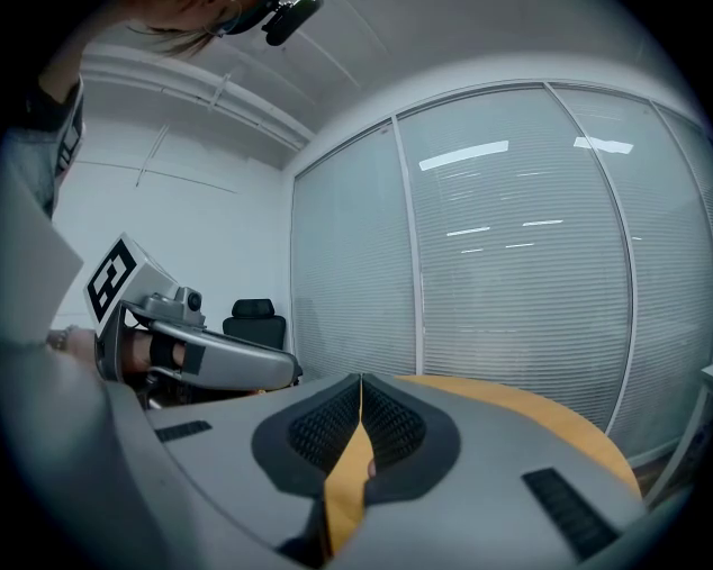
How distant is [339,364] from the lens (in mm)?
1104

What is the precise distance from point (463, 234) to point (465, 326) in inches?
16.70

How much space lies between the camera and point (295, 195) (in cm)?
146.9

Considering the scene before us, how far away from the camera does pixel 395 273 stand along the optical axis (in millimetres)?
891

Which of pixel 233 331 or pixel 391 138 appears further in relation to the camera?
pixel 233 331

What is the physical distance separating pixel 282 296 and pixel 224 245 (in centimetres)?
67.8

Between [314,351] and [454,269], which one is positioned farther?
[314,351]

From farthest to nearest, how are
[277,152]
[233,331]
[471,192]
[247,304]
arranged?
[277,152], [247,304], [233,331], [471,192]

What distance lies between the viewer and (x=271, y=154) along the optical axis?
1560 millimetres

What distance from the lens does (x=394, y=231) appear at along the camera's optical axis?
35.34 inches

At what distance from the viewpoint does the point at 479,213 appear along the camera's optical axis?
2.112ft

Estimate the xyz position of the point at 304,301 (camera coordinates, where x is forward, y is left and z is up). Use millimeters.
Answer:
(1325, 418, -134)

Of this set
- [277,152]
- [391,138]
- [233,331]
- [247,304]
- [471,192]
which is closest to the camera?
[471,192]

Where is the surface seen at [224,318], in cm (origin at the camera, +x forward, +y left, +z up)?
(118.4, 108.5, -27.0)

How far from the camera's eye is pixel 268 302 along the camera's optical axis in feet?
4.453

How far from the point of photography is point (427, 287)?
792 millimetres

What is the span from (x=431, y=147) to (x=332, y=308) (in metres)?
1.166

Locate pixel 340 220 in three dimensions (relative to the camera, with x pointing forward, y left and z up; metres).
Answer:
(1.126, 0.112, 0.440)

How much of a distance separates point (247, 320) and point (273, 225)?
0.957 meters

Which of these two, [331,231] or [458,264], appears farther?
[331,231]

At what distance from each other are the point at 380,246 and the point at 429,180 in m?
0.449

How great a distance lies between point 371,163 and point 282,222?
3.247 ft

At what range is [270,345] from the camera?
1.262 metres
